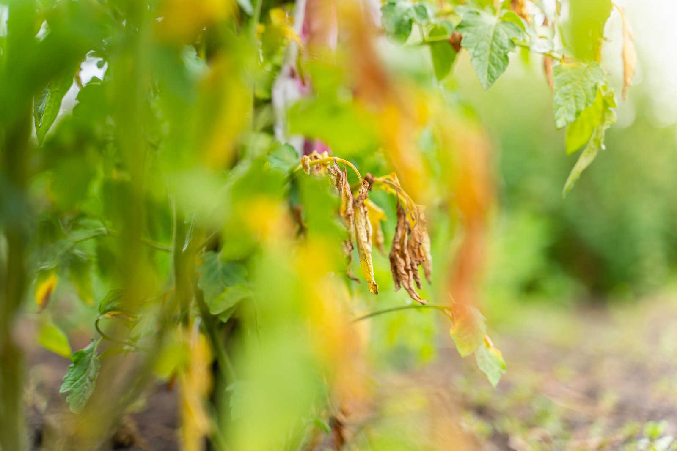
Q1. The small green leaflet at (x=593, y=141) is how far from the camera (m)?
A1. 0.438

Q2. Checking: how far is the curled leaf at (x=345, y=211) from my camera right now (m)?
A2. 0.385

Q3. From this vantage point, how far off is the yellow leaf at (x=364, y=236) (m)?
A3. 0.354

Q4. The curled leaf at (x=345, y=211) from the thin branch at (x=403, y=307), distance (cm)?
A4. 13.0

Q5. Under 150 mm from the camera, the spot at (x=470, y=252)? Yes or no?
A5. No

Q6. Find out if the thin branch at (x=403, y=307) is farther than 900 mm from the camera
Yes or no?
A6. No

